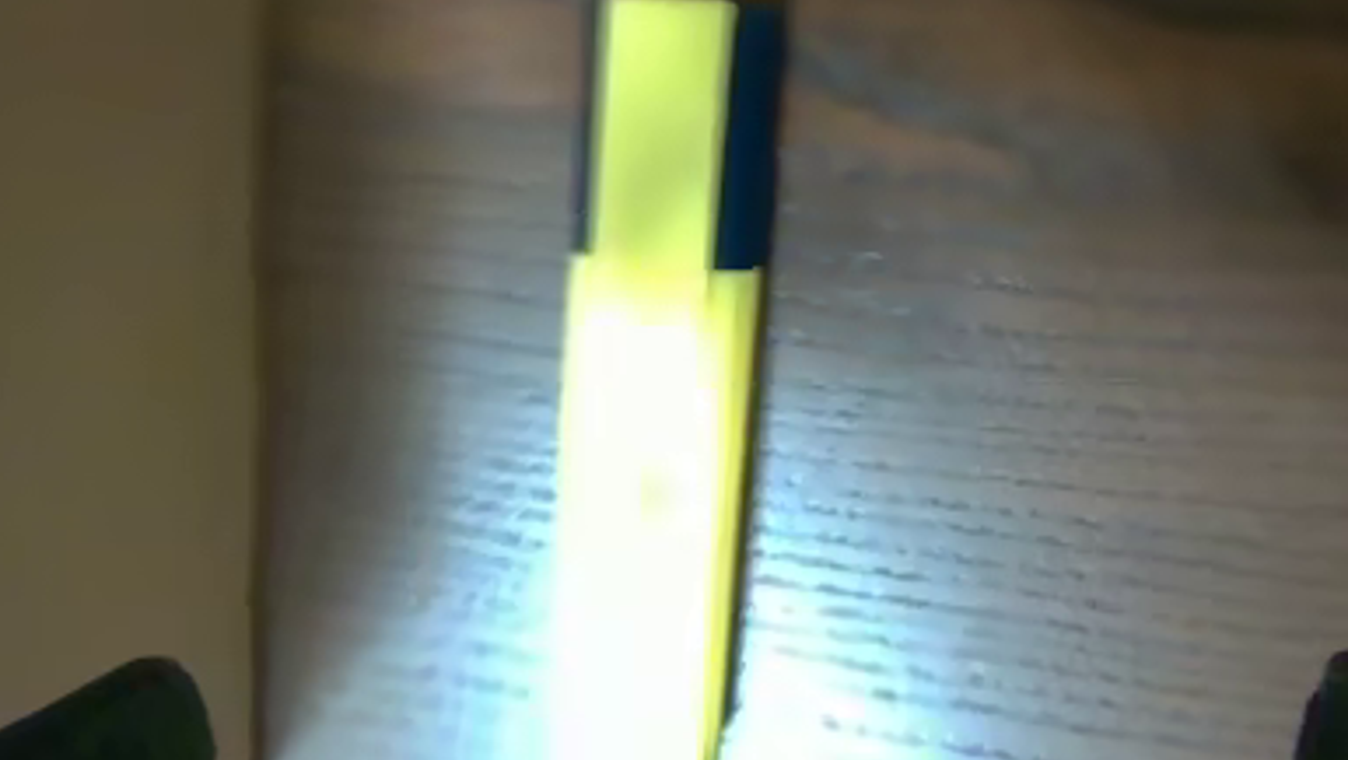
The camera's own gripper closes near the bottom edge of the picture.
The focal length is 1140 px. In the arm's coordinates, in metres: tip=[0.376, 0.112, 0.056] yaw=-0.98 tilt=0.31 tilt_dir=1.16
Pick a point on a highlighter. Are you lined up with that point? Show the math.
Highlighter: at (652, 481)
Where the gripper would land: (825, 506)
Error right in the image ≈ -0.021 m
Error up in the image ≈ 0.006 m
Image right, in the arm's axes = (cos(yaw), sin(yaw)) = (cos(-0.98), sin(-0.98)) = (0.557, -0.830)
Image up, in the arm's axes = (-sin(yaw), cos(yaw)) = (0.830, 0.557)
Move = error right * image right + error up * image up = -0.021 * (0.557, -0.830) + 0.006 * (0.830, 0.557) = (-0.007, 0.021) m
Target = tip + move = (0.376, 0.112) + (-0.007, 0.021) = (0.369, 0.133) m
Length of the move = sqrt((-0.007)^2 + 0.021^2) = 0.022 m
Lined up (within 0.02 m)? 0.022 >= 0.02, so no
